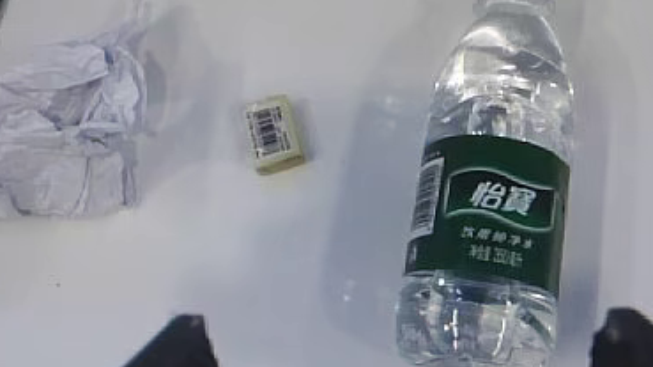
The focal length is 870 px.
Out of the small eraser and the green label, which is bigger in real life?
the green label

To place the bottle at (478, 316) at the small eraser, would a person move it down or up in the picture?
up

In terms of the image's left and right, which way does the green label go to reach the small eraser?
left

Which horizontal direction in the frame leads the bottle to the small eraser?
left

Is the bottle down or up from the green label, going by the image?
down

